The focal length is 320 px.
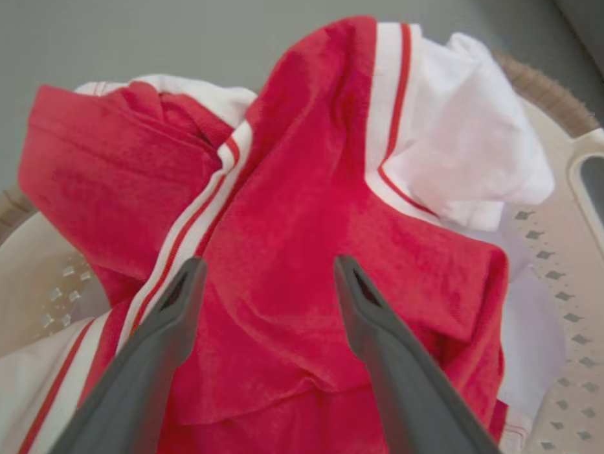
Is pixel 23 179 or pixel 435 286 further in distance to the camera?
pixel 435 286

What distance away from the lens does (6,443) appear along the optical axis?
0.10m

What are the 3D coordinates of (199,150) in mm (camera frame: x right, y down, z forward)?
(-40, -30, 123)

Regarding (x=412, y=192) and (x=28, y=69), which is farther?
(x=28, y=69)

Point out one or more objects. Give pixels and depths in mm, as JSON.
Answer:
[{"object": "basket", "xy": [561, 297], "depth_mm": 185}, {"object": "clothing", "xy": [302, 187], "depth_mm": 137}]

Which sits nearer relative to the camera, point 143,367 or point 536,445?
point 143,367

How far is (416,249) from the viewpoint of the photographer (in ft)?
0.53

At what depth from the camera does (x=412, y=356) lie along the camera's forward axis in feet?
0.23

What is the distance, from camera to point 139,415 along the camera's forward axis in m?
0.06

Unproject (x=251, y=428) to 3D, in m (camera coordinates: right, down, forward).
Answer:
(-0.023, 0.092, 0.137)

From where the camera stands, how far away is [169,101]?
0.12 m

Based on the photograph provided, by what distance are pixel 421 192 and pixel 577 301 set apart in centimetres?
10.3

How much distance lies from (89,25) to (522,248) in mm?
412

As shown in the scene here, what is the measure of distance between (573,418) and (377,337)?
0.17 meters

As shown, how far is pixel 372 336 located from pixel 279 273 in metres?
0.07

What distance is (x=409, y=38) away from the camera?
0.12 meters

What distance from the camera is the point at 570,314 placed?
18.2cm

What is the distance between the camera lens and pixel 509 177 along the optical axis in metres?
0.15
